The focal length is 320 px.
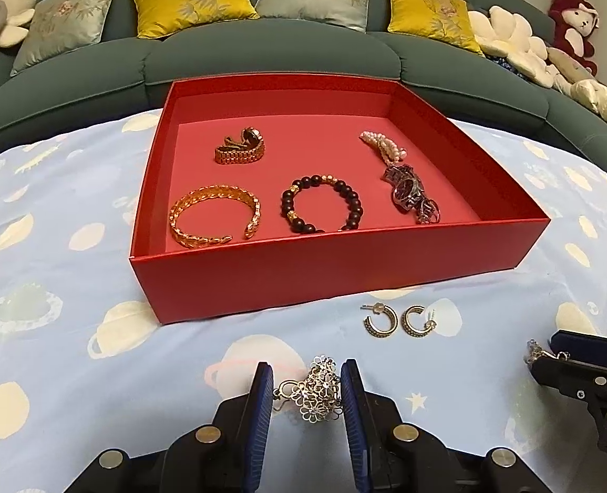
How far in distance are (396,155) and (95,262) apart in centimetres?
24.7

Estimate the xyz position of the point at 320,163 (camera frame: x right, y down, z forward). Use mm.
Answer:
(14, -70, 267)

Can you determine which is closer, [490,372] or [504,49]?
[490,372]

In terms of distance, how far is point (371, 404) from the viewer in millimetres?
84

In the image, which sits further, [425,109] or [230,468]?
[425,109]

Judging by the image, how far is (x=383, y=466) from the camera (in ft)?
0.199

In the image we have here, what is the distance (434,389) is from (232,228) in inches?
5.82

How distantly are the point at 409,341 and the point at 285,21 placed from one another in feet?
3.694

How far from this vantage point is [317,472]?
109 millimetres

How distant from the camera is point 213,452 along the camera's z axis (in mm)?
65

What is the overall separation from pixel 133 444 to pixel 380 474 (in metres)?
0.109

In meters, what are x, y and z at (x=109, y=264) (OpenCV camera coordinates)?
(-0.119, 0.007, 0.175)

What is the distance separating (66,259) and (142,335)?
3.53 inches

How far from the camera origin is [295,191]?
228 mm

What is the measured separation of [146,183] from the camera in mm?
153

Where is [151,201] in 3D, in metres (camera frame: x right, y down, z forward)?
(-0.080, -0.026, 0.159)

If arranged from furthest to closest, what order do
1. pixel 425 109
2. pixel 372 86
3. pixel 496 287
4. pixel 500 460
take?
pixel 372 86, pixel 425 109, pixel 496 287, pixel 500 460

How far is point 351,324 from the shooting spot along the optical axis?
0.161 m

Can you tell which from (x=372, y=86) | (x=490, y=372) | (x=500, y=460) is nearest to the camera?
(x=500, y=460)

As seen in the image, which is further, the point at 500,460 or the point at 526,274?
the point at 526,274

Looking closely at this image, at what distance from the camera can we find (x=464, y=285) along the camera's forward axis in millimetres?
188

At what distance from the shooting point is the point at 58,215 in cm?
20.3

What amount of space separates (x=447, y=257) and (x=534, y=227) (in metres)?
0.070
